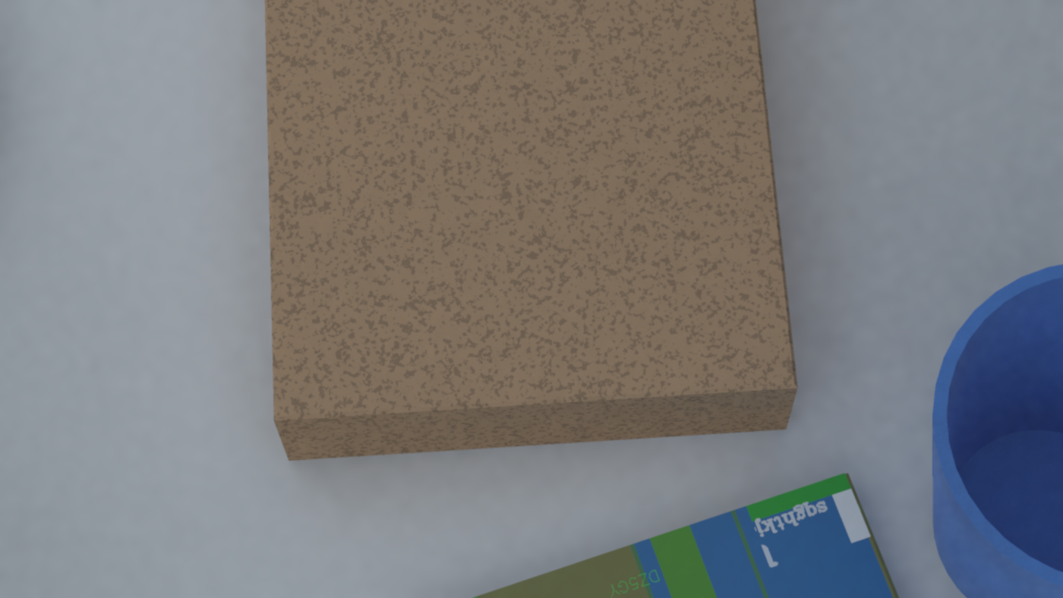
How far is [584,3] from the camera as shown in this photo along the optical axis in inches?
23.24

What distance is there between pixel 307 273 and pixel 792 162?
0.133 metres

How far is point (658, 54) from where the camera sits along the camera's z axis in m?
0.585

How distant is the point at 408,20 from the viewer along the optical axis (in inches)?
23.20

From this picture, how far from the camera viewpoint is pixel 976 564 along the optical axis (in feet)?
1.714

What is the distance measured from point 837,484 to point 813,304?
52mm

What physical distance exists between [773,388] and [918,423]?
50 mm

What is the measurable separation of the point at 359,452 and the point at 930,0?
0.196 meters

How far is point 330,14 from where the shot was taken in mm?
590

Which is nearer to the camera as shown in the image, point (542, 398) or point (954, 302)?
point (542, 398)

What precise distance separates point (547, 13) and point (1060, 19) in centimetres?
14.1

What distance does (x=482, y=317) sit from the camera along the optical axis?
0.560 metres

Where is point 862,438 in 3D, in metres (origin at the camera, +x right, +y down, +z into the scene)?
(0.082, 0.035, 0.582)

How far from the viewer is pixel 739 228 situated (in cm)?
56.7

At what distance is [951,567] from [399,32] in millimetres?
189

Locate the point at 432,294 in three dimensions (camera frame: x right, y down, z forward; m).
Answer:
(-0.024, -0.001, 0.562)

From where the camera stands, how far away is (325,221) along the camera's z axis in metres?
0.569

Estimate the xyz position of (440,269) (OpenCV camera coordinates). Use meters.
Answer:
(-0.022, -0.007, 0.564)

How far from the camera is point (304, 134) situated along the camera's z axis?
0.578 m
